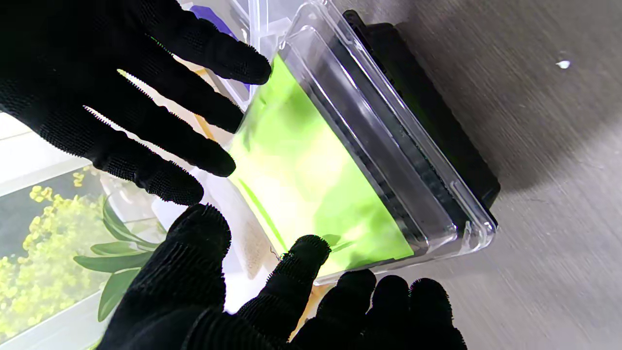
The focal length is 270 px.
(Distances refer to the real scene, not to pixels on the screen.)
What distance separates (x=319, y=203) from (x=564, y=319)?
178 mm

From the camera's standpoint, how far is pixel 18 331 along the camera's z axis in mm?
309

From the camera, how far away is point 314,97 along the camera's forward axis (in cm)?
11.5

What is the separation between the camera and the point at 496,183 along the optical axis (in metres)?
0.155

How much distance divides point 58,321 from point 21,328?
0.036m

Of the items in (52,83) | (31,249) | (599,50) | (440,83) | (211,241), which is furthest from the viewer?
(31,249)

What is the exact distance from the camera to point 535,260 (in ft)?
0.534

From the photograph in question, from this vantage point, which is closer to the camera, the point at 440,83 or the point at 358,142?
the point at 358,142

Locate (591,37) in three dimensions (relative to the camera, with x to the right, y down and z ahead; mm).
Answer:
(111, -57, 100)

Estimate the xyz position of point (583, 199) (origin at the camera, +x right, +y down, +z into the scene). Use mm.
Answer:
(137, 7, 128)

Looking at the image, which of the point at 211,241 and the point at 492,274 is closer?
the point at 211,241

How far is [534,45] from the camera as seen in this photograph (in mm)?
115

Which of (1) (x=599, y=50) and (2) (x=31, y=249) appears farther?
(2) (x=31, y=249)

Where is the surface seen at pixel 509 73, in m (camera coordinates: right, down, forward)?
(0.100, -0.055, 0.128)

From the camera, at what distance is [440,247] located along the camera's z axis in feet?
0.393

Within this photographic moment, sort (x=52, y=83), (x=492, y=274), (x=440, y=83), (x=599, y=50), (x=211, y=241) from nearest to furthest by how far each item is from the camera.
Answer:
(x=211, y=241) → (x=599, y=50) → (x=52, y=83) → (x=440, y=83) → (x=492, y=274)

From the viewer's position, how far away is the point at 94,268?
0.360 m

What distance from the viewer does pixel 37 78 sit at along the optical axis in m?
0.115

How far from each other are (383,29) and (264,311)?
15.8 centimetres

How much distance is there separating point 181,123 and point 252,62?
0.194ft

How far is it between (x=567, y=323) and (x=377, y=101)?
0.633 feet

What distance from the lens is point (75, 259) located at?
1.164ft

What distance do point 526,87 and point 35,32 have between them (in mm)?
221
